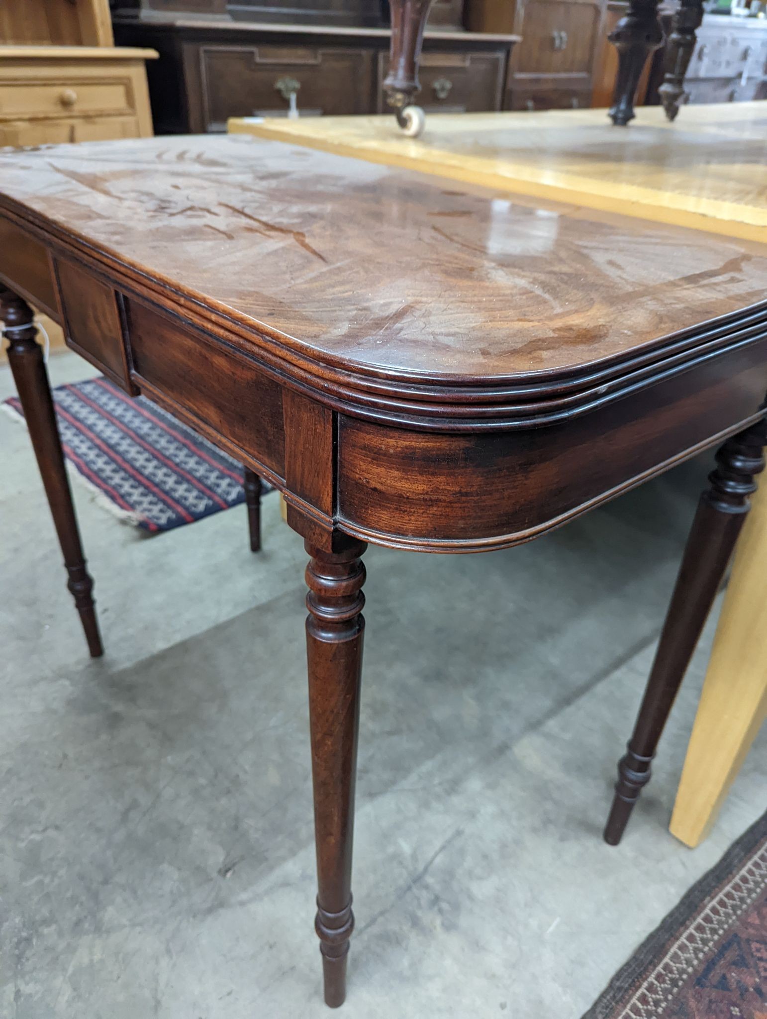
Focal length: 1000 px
the dark wood cabinet at column 304, row 70 depth estimate: 354 cm
real length of the dark wood cabinet at column 304, row 70: 135 cm
